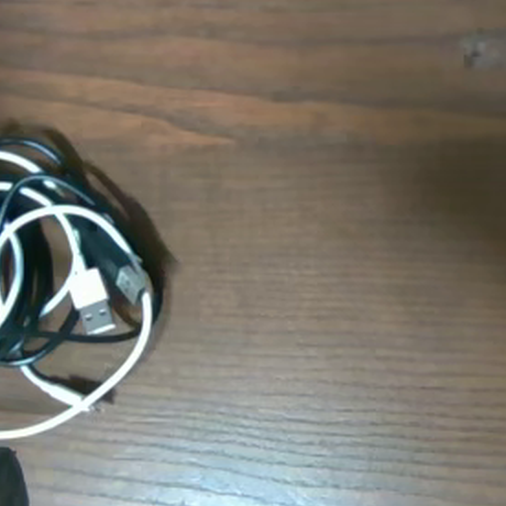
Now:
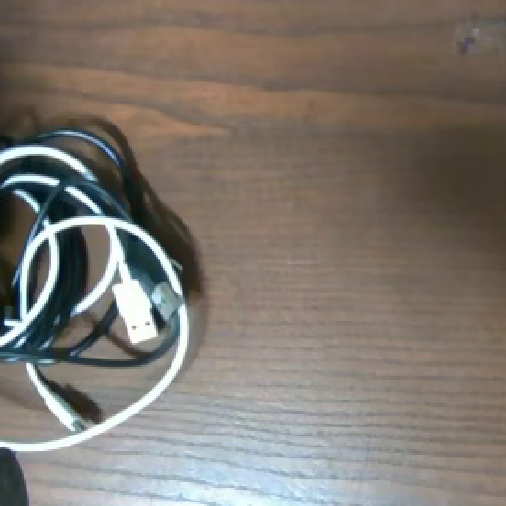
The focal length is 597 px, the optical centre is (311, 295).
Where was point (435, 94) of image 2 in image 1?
[441, 106]
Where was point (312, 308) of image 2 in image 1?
[316, 318]
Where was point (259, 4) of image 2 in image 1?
[267, 15]
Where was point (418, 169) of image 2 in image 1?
[424, 181]
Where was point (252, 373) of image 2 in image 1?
[255, 381]
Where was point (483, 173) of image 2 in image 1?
[487, 185]
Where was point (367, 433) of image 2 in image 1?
[370, 443]
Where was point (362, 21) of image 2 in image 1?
[369, 33]
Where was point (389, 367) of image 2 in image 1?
[392, 377]
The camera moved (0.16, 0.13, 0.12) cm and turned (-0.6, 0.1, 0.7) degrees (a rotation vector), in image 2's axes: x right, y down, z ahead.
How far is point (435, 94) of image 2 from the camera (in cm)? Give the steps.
Match in image 1: (441, 106)
Lens distortion: small
Corrected for the turn = (441, 106) rotated by (0.6, -0.1, -0.7) degrees = (438, 98)
Disparity in y = 98 - 94 = 4 px, too small to triangulate
Depth by eye ~ 25.1 cm
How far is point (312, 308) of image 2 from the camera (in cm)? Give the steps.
Match in image 1: (316, 318)
Lens distortion: small
Corrected for the turn = (316, 318) rotated by (0.6, -0.1, -0.7) degrees = (315, 312)
Disparity in y = 312 - 308 = 4 px, too small to triangulate
Depth by eye ~ 25.1 cm
